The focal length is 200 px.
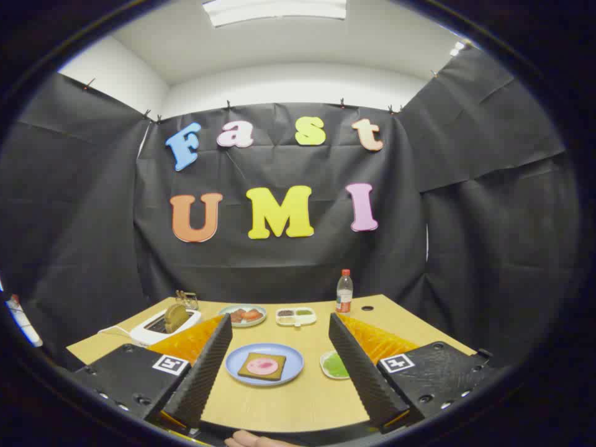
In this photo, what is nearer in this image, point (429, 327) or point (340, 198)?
point (429, 327)

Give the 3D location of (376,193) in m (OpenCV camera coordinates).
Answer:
(0.456, -0.201, 1.086)

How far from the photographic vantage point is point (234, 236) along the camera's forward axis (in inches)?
40.26

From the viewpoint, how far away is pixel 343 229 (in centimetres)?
108.0

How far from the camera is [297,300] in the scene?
1.02 metres

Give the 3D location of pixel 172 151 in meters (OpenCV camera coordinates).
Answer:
(-0.787, -0.535, 1.012)

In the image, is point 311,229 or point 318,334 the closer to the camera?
point 318,334

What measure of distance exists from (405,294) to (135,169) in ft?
6.30

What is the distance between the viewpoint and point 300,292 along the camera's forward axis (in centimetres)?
102.4

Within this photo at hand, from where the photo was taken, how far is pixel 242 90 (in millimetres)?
1129

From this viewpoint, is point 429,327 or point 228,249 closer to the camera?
point 429,327

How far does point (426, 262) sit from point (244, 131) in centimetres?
143.3

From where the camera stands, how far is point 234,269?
1.00m

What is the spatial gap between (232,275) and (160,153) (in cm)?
100.3

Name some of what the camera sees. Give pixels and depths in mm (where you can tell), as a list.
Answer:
- round grey-rimmed dish (243,315): 695 mm
- bright green leafy greens (337,366): 371 mm
- round pale-blue plate (294,364): 389 mm
- red cap (346,272): 716 mm
- white divided tray (295,316): 712 mm
- light wooden tabletop (280,403)

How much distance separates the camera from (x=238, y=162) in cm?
105.2

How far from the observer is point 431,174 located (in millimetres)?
943

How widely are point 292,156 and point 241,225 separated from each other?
52.9 centimetres
